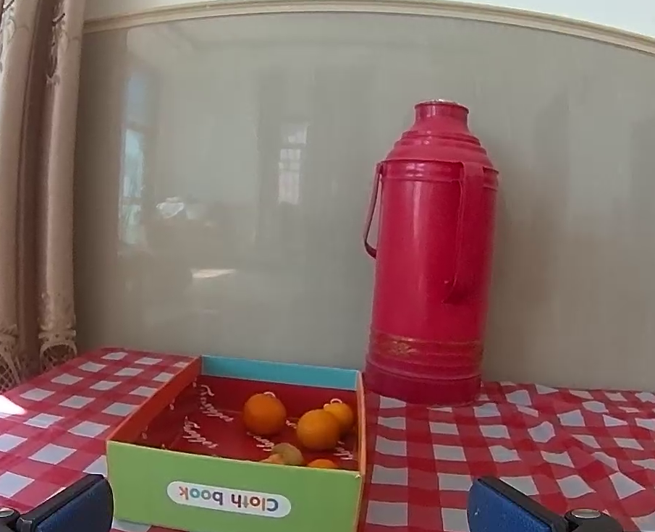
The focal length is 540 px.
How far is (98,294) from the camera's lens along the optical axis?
83.0cm

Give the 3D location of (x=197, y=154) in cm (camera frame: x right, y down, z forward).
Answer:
(-19.6, -17.4, 80.4)

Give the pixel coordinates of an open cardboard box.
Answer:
(235,505)

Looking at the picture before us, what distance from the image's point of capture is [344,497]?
0.998 ft

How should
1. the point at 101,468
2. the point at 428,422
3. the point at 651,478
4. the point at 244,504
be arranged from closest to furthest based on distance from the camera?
the point at 244,504 < the point at 101,468 < the point at 651,478 < the point at 428,422

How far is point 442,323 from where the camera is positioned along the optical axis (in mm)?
617

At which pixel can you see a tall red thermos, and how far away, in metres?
[427, 263], 0.614 metres

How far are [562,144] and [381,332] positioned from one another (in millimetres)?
402

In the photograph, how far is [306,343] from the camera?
0.796 metres

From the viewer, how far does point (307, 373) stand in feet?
1.783

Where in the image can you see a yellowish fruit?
(286, 452)

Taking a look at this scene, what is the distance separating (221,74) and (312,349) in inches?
17.54

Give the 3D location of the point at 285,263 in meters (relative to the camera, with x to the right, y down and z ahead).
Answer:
(-0.061, -0.004, 0.795)

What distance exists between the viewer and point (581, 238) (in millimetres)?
747

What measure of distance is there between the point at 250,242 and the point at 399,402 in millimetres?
331

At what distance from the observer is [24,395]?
0.529m

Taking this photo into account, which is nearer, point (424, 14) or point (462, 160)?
point (462, 160)

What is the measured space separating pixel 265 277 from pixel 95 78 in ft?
1.475

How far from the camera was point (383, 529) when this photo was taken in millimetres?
343

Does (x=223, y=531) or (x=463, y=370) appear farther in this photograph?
(x=463, y=370)
